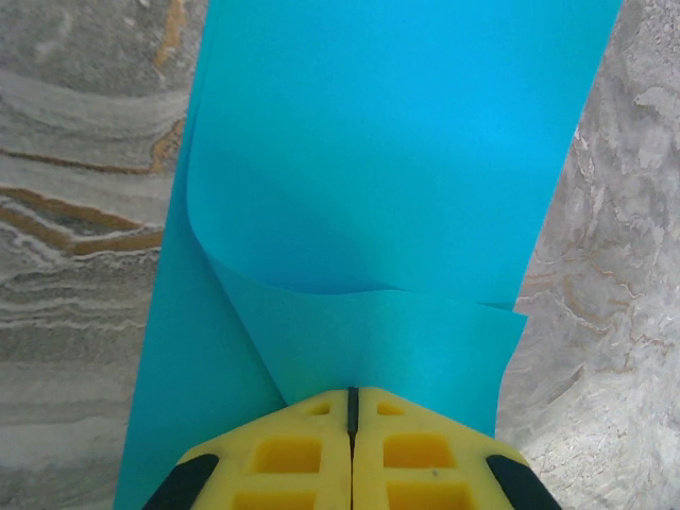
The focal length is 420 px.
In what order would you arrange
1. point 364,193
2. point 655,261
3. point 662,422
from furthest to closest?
point 662,422
point 655,261
point 364,193

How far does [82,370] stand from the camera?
0.061 metres

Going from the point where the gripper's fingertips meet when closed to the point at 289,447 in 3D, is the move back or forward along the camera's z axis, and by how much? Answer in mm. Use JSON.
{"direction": "back", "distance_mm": 22}

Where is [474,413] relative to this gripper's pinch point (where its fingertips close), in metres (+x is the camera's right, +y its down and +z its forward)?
(0.037, 0.012, 0.031)

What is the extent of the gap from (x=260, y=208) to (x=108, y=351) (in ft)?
0.106

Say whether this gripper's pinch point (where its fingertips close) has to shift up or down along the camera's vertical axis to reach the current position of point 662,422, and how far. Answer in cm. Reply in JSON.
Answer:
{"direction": "down", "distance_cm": 6.7}

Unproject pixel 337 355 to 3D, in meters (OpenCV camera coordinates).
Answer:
(-0.002, 0.021, 0.089)

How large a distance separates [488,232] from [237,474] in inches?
3.23

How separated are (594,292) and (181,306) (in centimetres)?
14.4

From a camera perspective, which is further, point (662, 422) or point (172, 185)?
point (662, 422)

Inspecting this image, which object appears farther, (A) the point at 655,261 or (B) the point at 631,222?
(A) the point at 655,261

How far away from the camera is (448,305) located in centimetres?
10.6

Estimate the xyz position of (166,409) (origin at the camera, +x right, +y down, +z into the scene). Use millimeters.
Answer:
(-31, 26, 71)

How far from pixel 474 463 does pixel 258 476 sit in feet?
0.101

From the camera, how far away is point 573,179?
0.123 m

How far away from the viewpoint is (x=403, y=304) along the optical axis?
0.097 m

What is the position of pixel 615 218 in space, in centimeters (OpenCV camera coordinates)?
(9.5, -1.3, 14.5)

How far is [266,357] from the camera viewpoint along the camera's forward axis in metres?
0.080

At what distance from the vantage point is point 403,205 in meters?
0.091

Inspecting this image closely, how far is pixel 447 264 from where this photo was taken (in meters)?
0.103

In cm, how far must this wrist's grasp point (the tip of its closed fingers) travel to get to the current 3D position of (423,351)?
2.4

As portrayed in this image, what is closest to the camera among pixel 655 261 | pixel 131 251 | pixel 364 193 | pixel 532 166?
pixel 131 251

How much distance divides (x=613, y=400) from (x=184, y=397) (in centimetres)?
20.0

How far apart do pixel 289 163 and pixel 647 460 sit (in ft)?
1.004

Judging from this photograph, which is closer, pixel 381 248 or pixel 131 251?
pixel 131 251

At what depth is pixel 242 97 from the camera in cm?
6.6

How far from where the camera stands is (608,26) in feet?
0.368
